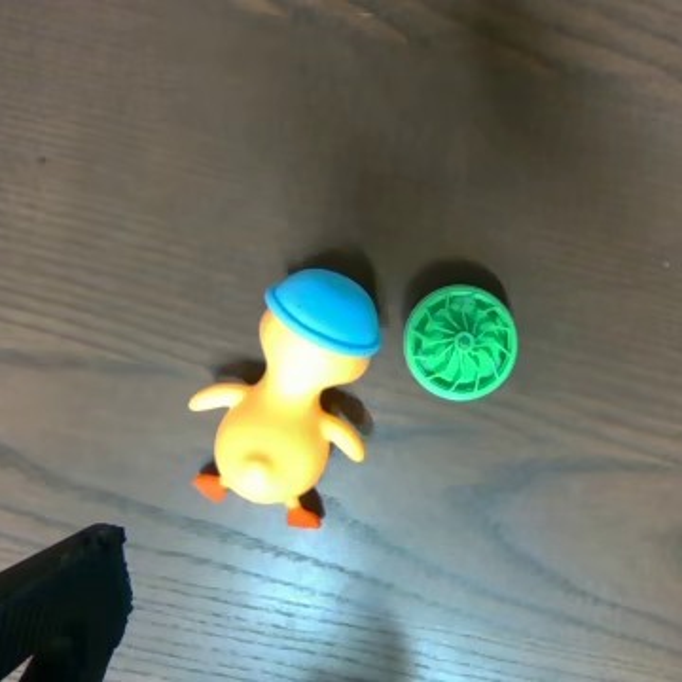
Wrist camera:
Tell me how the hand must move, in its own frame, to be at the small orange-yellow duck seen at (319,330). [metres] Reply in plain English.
Move the gripper 0.038 metres left, 0.034 metres down and 0.157 metres forward.
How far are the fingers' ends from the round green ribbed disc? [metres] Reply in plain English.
0.184 metres away.
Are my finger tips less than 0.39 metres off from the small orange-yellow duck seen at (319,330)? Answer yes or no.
Yes.
